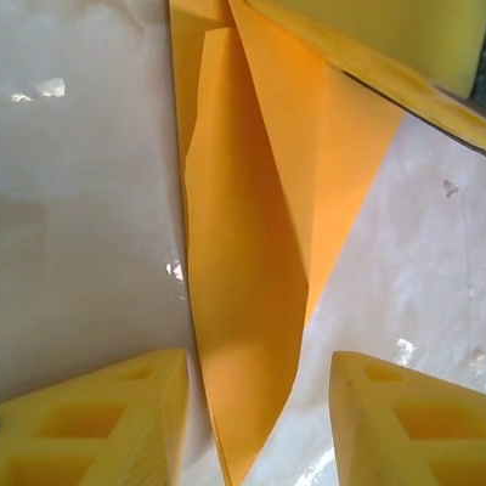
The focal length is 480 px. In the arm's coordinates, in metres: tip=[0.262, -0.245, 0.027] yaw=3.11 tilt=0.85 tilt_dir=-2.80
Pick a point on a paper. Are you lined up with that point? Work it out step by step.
Paper: pixel (256, 179)
Going straight down, the gripper lands at: (221, 353)
Gap right in the image: about 0.008 m
Gap up in the image: about 0.036 m
Image right, in the arm's axes = (cos(yaw), sin(yaw)) = (cos(3.11), sin(3.11)) = (-1.000, 0.032)
Image up, in the arm's axes = (-sin(yaw), cos(yaw)) = (-0.032, -1.000)
Move = gap right * image right + gap up * image up = 0.008 * (-1.000, 0.032) + 0.036 * (-0.032, -1.000) = (-0.009, -0.036) m
Target = tip + move = (0.262, -0.245) + (-0.009, -0.036) = (0.253, -0.281) m
Distance to move = sqrt((-0.009)^2 + (-0.036)^2) = 0.037 m
Lined up (within 0.02 m)? 0.037 >= 0.02, so no
